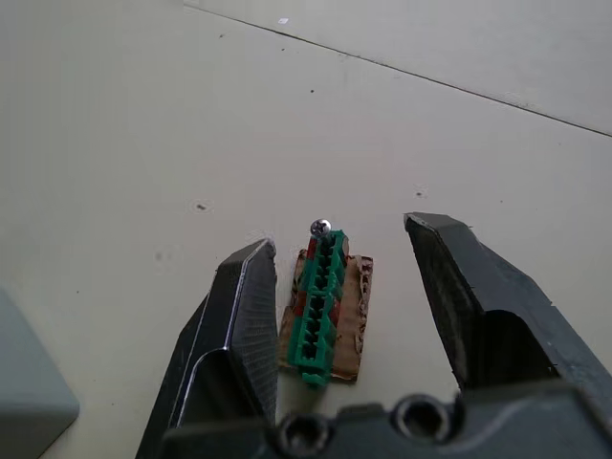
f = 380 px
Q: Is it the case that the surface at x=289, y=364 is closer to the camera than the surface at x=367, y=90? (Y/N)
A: Y
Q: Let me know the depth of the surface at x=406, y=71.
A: 0.160 metres
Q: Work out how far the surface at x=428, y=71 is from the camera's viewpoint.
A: 0.159 metres
